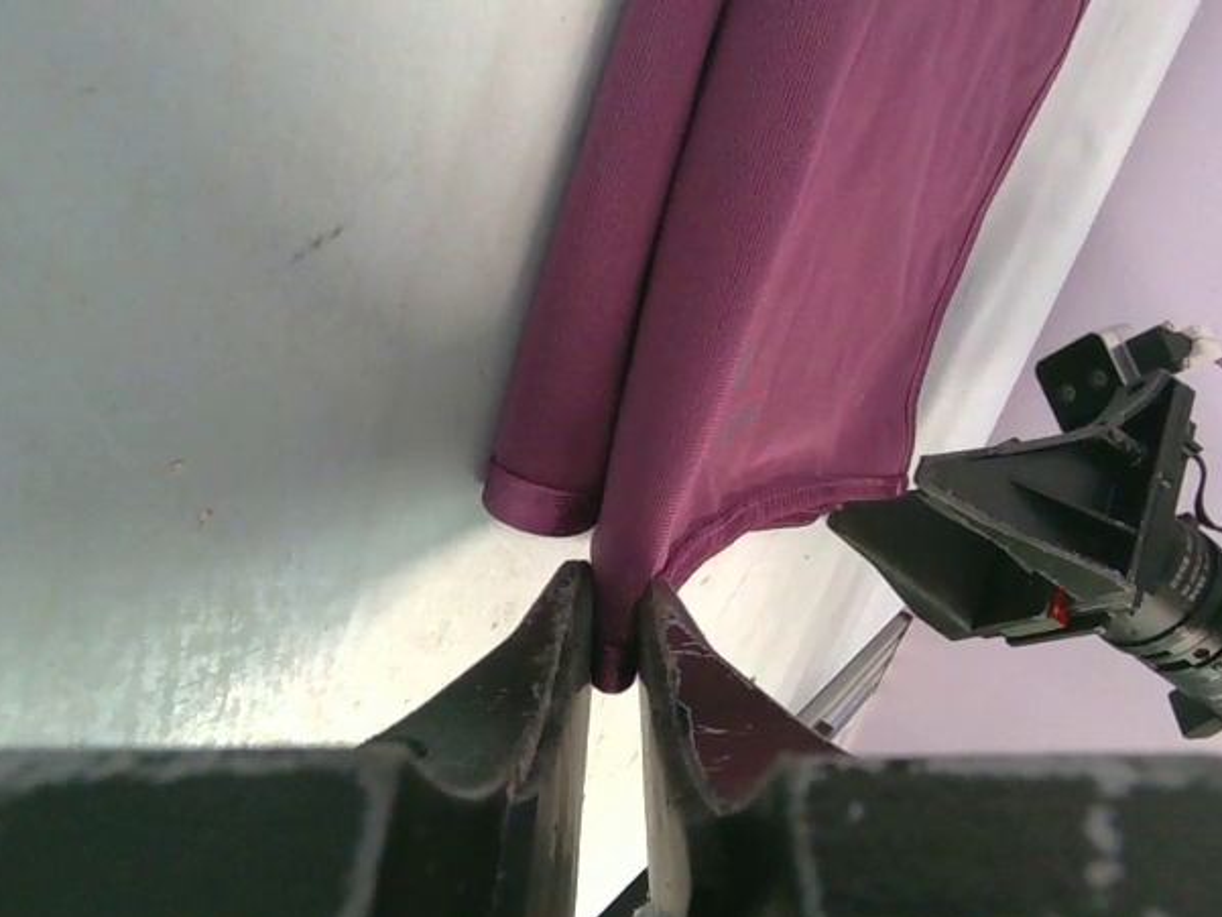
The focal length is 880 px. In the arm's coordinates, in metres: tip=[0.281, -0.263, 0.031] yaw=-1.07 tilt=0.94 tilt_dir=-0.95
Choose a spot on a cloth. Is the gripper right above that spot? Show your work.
Cloth: pixel (808, 123)
Going straight down, the gripper lands at: (511, 536)
Gap right in the image ≈ 0.052 m
Gap up in the image ≈ 0.063 m
Image right, in the arm's axes = (cos(yaw), sin(yaw)) = (cos(-1.07), sin(-1.07)) = (0.480, -0.877)
Image up, in the arm's axes = (-sin(yaw), cos(yaw)) = (0.877, 0.480)
Move = gap right × image right + gap up × image up = 0.052 × (0.480, -0.877) + 0.063 × (0.877, 0.480) = (0.080, -0.015) m
New position = tip + move = (0.281, -0.263) + (0.080, -0.015) = (0.361, -0.278) m
Length of the move = √(0.080² + (-0.015)²) = 0.081 m
Lined up (within 0.02 m)? 0.081 ≥ 0.02, so no
